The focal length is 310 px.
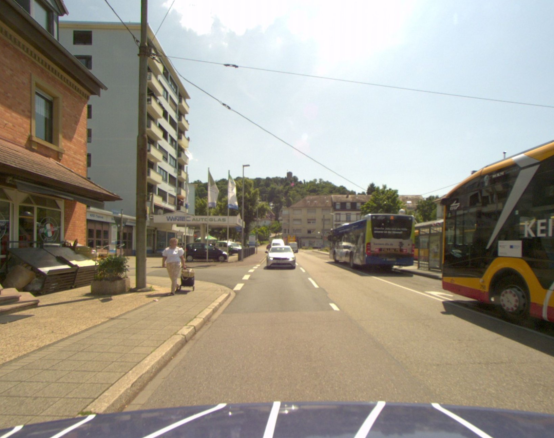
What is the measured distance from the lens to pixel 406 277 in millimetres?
14865

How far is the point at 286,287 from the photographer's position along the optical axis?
1129 centimetres

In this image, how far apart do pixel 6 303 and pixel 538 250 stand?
35.0 ft

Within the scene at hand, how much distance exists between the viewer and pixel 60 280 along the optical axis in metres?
8.67

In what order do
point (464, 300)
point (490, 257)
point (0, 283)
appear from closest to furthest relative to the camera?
point (490, 257), point (464, 300), point (0, 283)

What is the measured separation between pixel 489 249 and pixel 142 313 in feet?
25.2

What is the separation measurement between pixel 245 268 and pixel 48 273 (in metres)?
13.0

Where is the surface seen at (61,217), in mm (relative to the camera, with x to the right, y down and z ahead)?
(-7521, -4, 10846)

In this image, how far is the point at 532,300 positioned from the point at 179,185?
4672 centimetres

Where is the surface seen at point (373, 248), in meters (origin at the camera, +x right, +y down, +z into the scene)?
(4.98, 1.55, 15.91)

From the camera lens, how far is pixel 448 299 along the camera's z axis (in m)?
8.81

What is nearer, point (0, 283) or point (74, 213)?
point (0, 283)

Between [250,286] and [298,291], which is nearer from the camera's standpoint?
[298,291]

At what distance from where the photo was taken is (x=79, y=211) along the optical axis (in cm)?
1187

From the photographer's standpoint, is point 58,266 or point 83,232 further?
point 83,232

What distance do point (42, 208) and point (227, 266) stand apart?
13.0 m

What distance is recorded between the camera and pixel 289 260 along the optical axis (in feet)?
61.8

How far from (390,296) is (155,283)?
880 centimetres

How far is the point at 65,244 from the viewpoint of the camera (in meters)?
10.8

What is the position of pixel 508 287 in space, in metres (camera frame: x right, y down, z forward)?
(4.45, 1.34, 5.83)

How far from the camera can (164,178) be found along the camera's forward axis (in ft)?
131

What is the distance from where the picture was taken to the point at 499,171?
20.5 feet

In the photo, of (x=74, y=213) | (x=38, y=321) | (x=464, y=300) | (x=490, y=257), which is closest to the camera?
(x=38, y=321)
